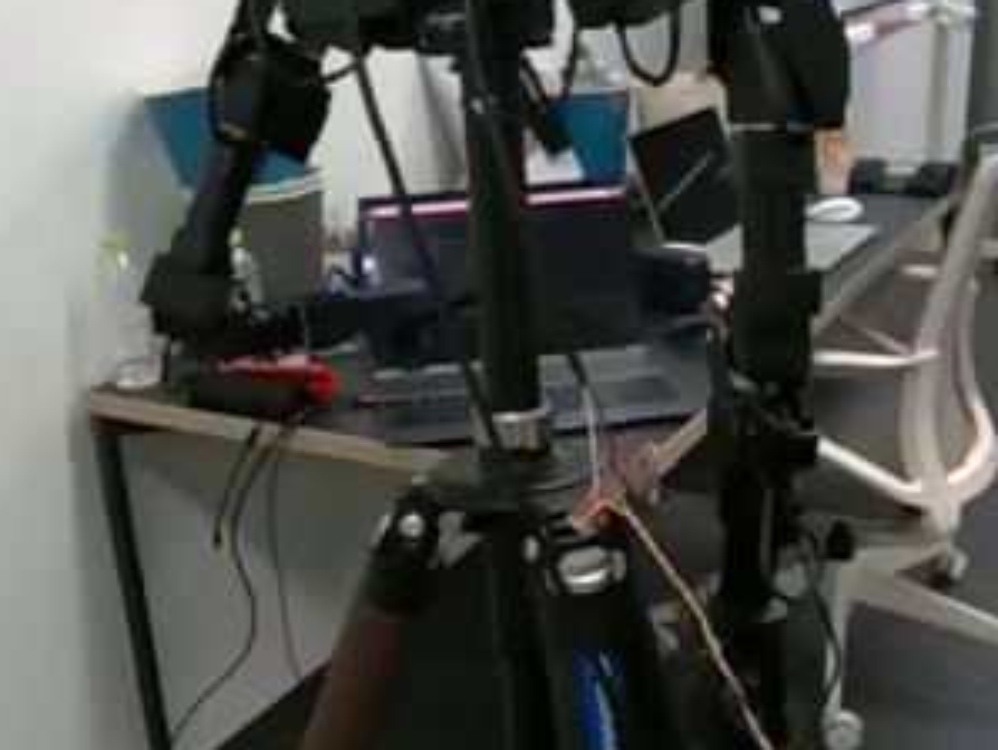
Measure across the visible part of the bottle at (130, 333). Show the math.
Real size ≈ 21.3 cm
Edge pixels: (119, 234), (137, 390)
Size in pixels = √((137 - 119)² + (390 - 234)²) = 157 px
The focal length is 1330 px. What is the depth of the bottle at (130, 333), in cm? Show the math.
Distance = focal length · real size / size in pixels = 1330 · 21.3 / 157 = 180.4 cm
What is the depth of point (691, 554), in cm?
265.0
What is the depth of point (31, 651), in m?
1.77
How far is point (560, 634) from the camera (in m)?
0.69
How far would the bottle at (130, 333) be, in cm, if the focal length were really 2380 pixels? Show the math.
Distance = focal length · real size / size in pixels = 2380 · 21.3 / 157 = 322.9 cm
